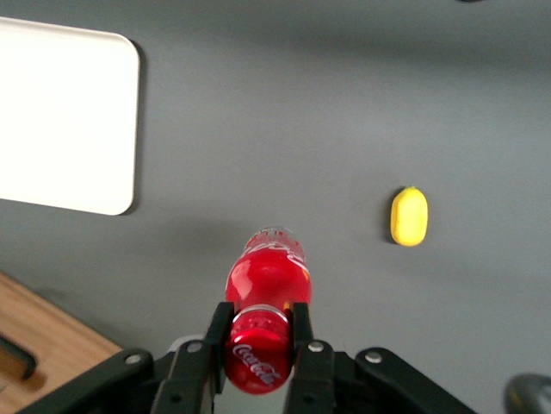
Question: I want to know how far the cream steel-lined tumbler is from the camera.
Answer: not found

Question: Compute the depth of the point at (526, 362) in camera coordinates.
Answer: 0.548 meters

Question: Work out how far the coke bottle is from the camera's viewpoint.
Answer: 0.166 meters

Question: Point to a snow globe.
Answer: not in view

